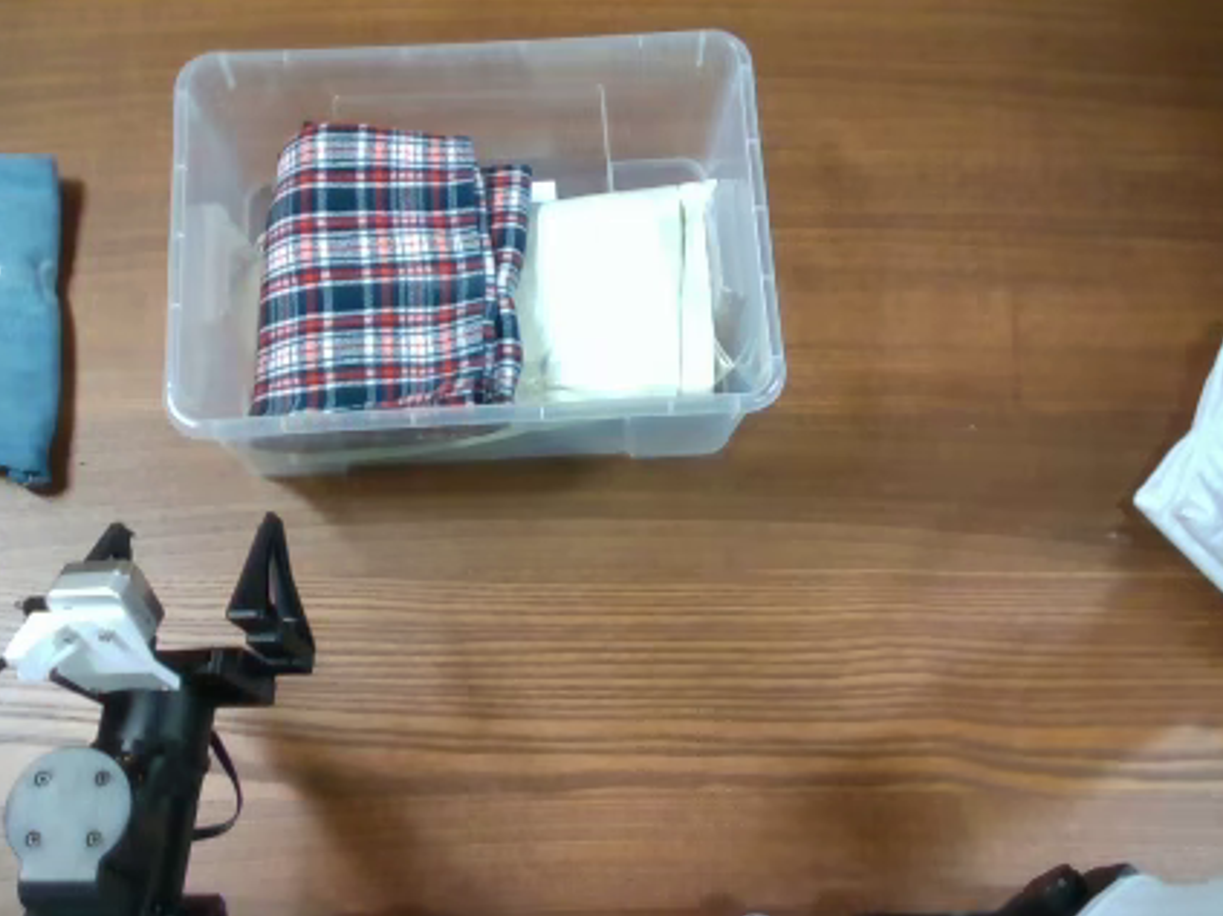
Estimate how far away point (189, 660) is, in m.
0.686
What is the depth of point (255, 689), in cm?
70.8
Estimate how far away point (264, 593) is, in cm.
69.1
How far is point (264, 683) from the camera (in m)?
0.718
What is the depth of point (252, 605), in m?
0.684
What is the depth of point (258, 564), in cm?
70.7
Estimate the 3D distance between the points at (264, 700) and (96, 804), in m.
0.140
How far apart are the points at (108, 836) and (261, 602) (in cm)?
14.6
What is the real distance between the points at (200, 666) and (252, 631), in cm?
3.4
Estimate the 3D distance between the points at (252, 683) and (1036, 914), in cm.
44.2
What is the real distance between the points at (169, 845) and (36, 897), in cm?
9.3
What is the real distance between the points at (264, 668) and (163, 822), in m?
0.111
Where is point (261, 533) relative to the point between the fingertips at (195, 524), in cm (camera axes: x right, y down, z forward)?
4.5, 0.4, -2.9
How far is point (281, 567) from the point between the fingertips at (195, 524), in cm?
6.1
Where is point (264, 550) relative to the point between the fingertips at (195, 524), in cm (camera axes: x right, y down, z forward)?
4.8, 1.3, -3.8
